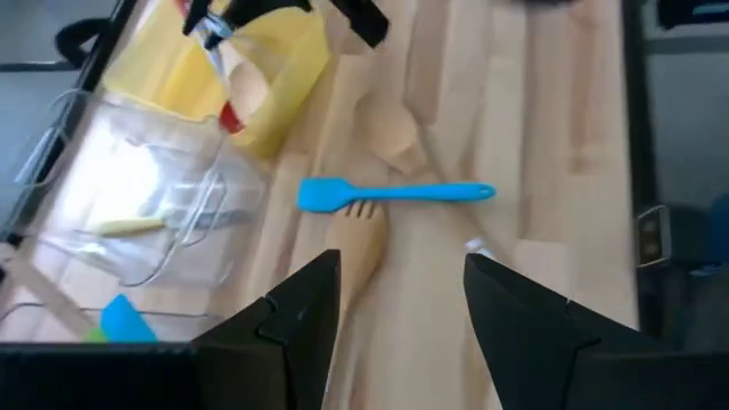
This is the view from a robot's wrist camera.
Not the pixel distance, the real one: how far is pixel column 540, row 179 from the wooden fork at column 362, row 244? roughly 0.186 metres
Give the 3D distance separating the wooden spoon at column 387, row 131 and pixel column 497, row 238. Estimated: 0.166 metres.
which one is more distant the wooden fork at column 362, row 244 or pixel column 79, row 95 Pixel column 79, row 95 lies farther out.
Which one is deeper in the image, the wooden spoon at column 387, row 131 or pixel column 486, row 189? the wooden spoon at column 387, row 131
How far does pixel column 497, row 238 lie from the point of view of this shot? Approximately 0.347 metres.
Pixel column 620, row 21: more than 0.6 metres from the lens or not? Answer yes or no. no
In this picture, how far from the camera is pixel column 540, row 179? 0.357 metres or so.
Depth check: which is nearer the camera, pixel column 630, row 171 or pixel column 226, row 328? Pixel column 226, row 328 is the nearer one.
